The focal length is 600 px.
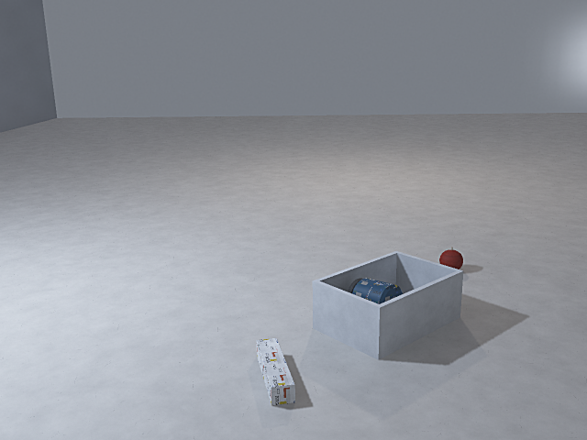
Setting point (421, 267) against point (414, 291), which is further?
point (421, 267)

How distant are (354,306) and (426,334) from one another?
202 millimetres

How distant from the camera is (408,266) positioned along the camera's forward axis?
5.013 ft

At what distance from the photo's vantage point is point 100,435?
102.5 cm

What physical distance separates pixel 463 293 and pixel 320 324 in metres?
0.441

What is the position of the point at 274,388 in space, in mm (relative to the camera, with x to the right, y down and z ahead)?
(-34, 309, 1097)

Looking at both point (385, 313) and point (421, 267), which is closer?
point (385, 313)

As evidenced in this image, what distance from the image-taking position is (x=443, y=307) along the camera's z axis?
139.3 centimetres

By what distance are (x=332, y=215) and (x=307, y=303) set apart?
0.830 metres

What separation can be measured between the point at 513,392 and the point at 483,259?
742 millimetres

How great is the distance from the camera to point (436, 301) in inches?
53.78

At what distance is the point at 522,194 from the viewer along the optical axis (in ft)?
8.529

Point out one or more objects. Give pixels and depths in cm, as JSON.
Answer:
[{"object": "box", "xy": [275, 372], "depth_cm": 114.4}]

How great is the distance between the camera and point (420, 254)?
1.890 meters

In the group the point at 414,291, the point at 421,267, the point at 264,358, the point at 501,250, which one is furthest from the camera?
the point at 501,250

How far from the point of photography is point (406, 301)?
4.227ft

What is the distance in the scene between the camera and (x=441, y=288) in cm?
137.1

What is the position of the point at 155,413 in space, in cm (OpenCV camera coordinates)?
(-25.1, 35.3, 108.5)
